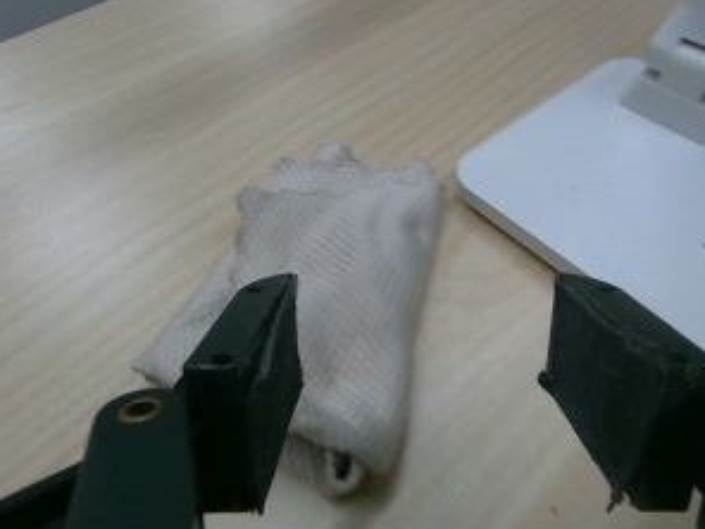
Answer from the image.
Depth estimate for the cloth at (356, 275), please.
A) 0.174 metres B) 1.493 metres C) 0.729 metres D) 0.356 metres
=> A
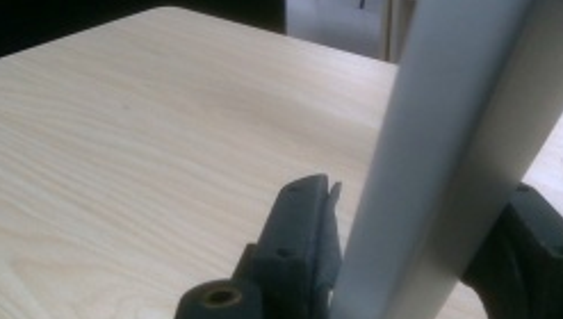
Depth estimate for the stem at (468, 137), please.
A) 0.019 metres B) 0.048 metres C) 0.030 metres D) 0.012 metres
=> B
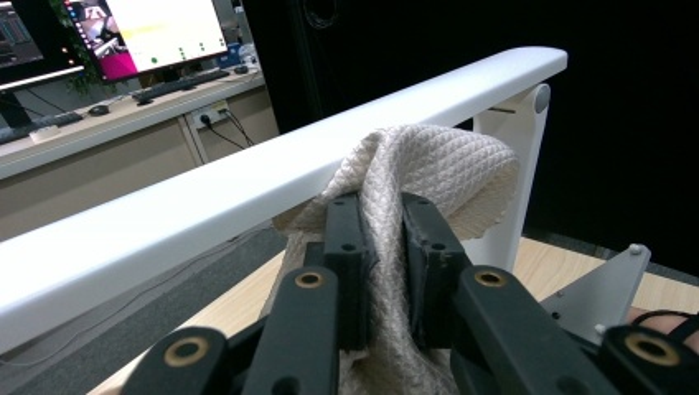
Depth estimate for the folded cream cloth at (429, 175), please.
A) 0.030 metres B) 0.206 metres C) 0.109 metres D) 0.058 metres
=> C
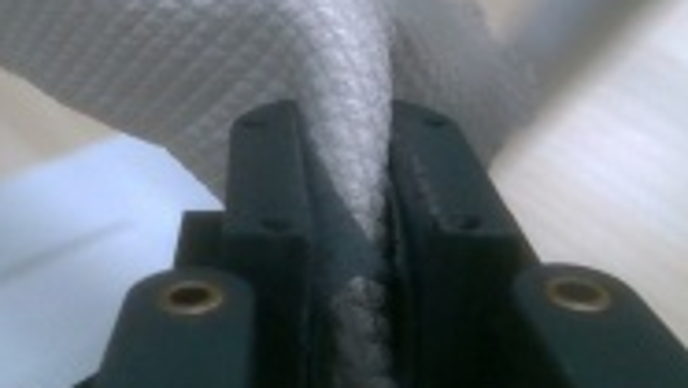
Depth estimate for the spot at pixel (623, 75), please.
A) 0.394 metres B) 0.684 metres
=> A
